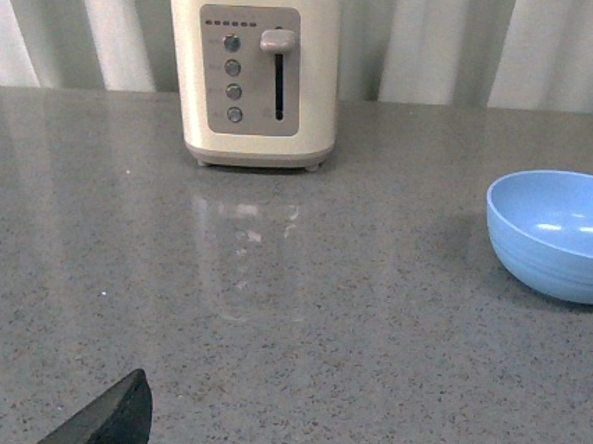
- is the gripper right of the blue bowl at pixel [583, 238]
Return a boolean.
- False
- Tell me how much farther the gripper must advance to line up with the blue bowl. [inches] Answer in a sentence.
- In the gripper's forward direction, the gap from the tips to the blue bowl measures 12.2 inches.
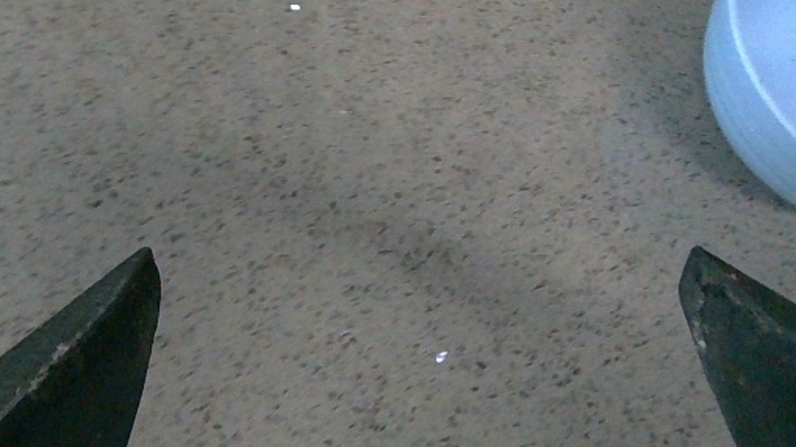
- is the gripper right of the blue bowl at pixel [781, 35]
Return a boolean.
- False
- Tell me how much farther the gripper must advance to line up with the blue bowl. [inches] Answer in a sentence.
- In the gripper's forward direction, the gap from the tips to the blue bowl measures 6.9 inches.
